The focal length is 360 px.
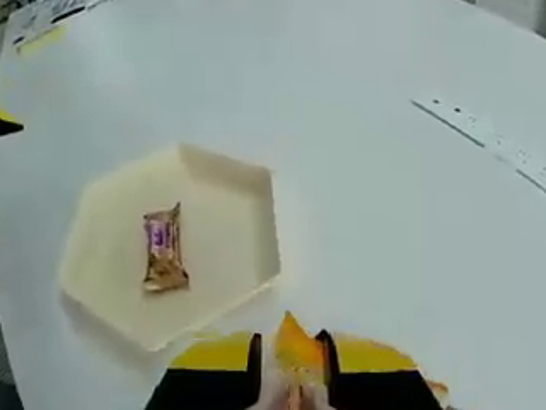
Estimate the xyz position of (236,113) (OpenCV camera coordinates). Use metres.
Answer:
(-0.049, -0.119, 0.461)

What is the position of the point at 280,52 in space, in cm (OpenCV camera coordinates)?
(1.1, -26.0, 57.6)

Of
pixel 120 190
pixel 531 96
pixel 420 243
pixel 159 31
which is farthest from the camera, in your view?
pixel 159 31

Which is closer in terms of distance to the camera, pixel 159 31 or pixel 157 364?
pixel 157 364

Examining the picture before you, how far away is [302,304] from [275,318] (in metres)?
0.025

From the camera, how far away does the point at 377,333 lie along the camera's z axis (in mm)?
263

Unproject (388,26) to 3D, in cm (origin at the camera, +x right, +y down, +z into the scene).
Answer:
(23.5, -36.6, 64.9)

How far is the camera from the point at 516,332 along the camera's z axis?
24.4 cm

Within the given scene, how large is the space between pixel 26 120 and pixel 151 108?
0.816 ft

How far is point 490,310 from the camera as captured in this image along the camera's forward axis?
262mm

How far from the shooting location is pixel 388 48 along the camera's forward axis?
22.80 inches

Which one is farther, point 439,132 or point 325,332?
point 439,132

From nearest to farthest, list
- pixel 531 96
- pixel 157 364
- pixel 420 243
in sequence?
pixel 157 364
pixel 420 243
pixel 531 96

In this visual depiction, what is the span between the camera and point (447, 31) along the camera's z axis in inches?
25.28

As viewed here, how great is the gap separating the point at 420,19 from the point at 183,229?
0.694 metres

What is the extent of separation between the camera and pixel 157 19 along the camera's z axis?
744mm

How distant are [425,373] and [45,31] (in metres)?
1.136

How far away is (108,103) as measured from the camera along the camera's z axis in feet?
1.652

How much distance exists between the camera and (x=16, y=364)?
245 mm

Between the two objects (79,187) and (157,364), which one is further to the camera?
(79,187)

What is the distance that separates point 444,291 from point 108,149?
1.366 ft

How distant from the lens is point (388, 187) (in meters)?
0.362

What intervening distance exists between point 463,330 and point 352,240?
0.427ft
